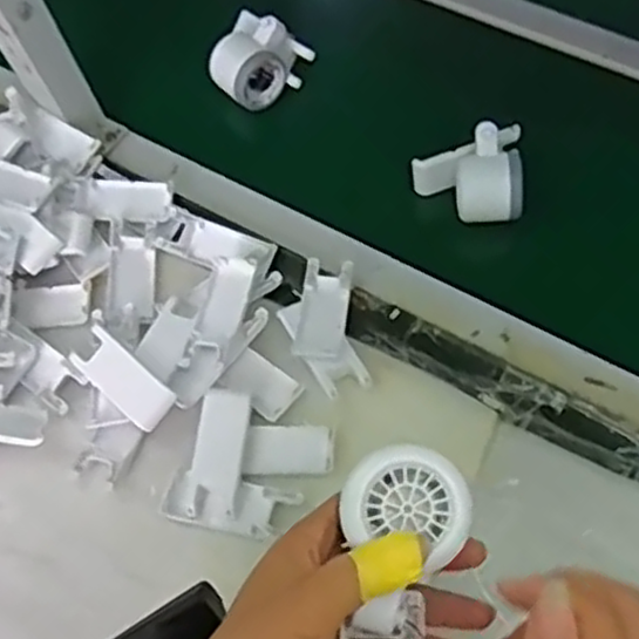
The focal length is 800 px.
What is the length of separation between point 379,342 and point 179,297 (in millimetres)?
176

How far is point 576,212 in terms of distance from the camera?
0.85m

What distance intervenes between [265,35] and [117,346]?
1.121 ft

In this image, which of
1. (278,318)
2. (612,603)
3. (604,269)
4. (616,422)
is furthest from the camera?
(604,269)

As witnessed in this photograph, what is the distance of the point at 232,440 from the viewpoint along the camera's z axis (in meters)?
0.63

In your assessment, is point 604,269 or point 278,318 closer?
point 278,318

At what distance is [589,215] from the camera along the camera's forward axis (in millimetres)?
845

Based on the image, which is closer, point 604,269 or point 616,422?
point 616,422

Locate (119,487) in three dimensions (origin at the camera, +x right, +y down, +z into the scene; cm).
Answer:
(-15.4, 13.0, 62.9)

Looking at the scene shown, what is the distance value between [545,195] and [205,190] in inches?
14.08

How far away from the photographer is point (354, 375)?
25.15 inches

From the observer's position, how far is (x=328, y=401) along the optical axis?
0.63 metres

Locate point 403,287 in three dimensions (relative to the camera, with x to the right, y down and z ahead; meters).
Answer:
(0.073, -0.027, 0.687)

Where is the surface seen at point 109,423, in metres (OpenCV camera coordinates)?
(-0.165, 0.084, 0.650)

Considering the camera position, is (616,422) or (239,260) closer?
(616,422)

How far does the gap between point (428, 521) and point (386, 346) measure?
1.106ft

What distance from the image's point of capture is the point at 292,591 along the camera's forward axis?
332 mm

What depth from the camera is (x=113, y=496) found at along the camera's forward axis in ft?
2.05

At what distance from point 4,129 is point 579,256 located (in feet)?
1.92

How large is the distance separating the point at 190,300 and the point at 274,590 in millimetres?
384

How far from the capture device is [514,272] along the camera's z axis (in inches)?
34.08

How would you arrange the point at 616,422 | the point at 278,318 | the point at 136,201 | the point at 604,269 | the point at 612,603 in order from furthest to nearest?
the point at 604,269 → the point at 136,201 → the point at 278,318 → the point at 616,422 → the point at 612,603

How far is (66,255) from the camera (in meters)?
0.73
